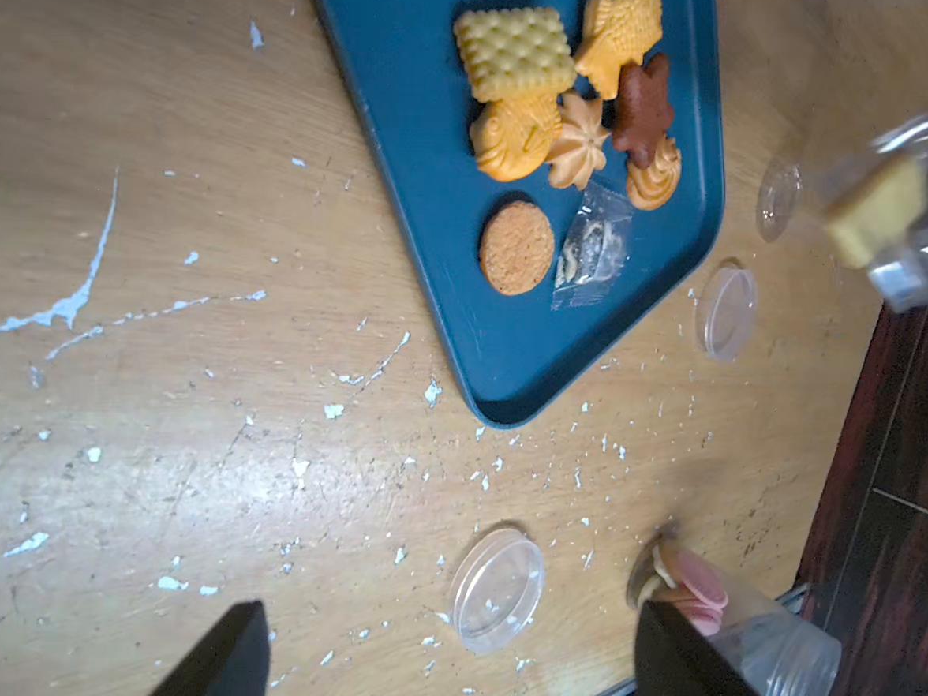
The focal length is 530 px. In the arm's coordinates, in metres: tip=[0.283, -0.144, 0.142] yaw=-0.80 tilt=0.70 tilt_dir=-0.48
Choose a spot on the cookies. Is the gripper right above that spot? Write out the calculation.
Cookies: at (571, 112)
Spot straight below the gripper: (219, 399)
Offset right in the picture ≈ 0.165 m
Offset up in the picture ≈ 0.099 m
Picture right, in the arm's axes = (cos(yaw), sin(yaw)) = (cos(-0.80), sin(-0.80)) = (0.697, -0.717)
Picture up, in the arm's axes = (-sin(yaw), cos(yaw)) = (0.717, 0.697)
Move = offset right · picture right + offset up · picture up = 0.165 · (0.697, -0.717) + 0.099 · (0.717, 0.697) = (0.186, -0.049) m
Goal = tip + move = (0.283, -0.144) + (0.186, -0.049) = (0.469, -0.193) m
Length of the move = √(0.186² + (-0.049)²) = 0.192 m
Lined up (within 0.02 m)? 0.192 ≥ 0.02, so no
